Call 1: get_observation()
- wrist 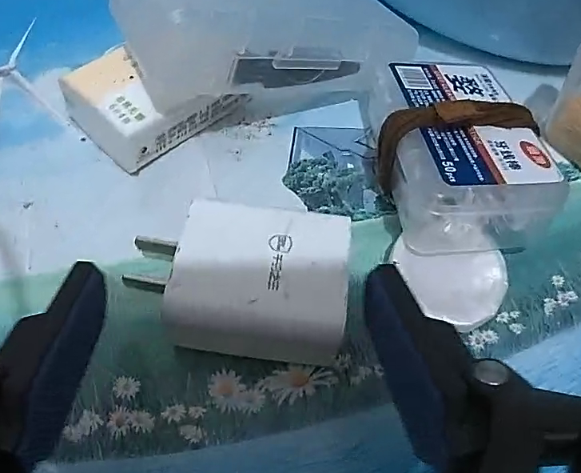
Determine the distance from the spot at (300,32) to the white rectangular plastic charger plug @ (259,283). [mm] 88 mm
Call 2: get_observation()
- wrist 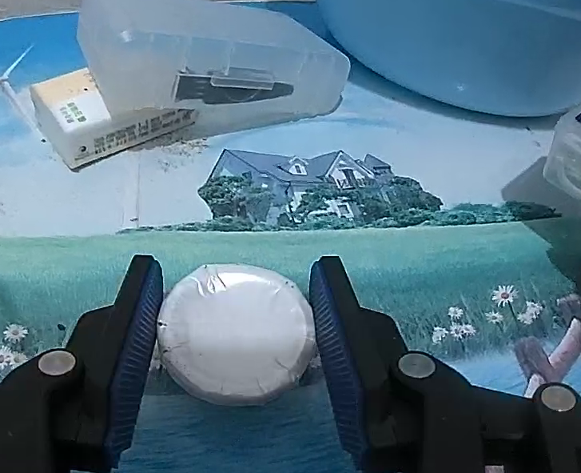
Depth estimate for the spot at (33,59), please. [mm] 250 mm
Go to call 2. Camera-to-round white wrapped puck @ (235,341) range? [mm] 114 mm
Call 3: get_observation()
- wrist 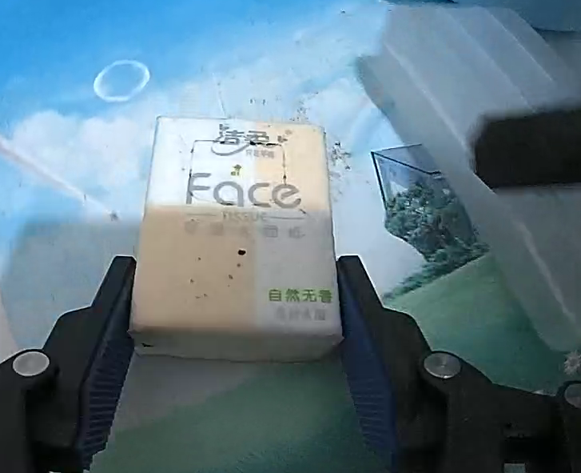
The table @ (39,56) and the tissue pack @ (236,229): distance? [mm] 126 mm
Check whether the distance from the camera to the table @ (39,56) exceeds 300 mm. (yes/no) no
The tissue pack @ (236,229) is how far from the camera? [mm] 113 mm
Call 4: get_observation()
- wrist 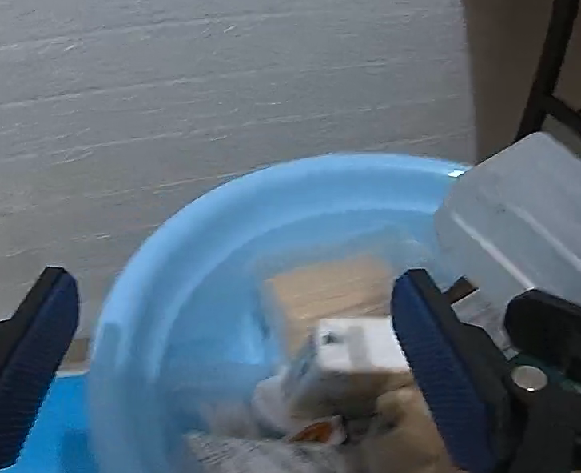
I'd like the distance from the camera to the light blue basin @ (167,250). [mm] 208 mm
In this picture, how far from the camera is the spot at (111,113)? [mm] 569 mm
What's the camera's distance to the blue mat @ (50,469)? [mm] 211 mm
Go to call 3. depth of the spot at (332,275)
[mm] 111 mm
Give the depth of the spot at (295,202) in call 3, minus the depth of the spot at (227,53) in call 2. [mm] -60 mm
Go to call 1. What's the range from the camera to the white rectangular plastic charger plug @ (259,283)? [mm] 120 mm
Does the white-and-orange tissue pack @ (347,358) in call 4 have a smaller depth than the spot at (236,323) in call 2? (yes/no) no
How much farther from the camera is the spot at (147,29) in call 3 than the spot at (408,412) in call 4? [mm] 24 mm
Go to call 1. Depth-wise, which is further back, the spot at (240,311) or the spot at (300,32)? the spot at (300,32)
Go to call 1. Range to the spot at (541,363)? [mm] 137 mm
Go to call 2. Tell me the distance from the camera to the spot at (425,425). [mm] 71 mm
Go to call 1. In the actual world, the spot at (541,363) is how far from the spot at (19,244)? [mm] 174 mm
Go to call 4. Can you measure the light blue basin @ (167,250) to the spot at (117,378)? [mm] 68 mm
